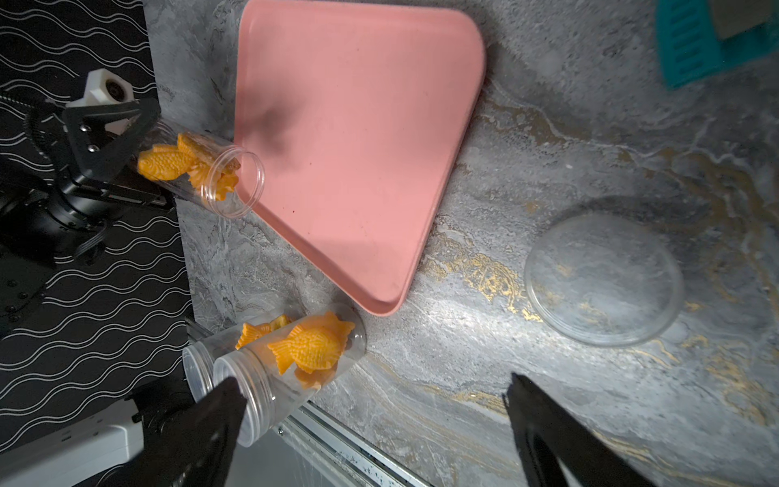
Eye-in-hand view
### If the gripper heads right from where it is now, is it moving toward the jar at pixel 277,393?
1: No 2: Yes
1: No

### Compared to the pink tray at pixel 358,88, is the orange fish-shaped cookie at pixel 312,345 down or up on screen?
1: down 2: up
1: down

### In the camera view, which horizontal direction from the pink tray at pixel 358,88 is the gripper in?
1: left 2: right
2: right

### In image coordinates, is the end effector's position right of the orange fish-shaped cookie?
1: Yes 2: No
1: Yes

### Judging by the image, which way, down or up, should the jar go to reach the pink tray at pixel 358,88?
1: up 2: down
1: up

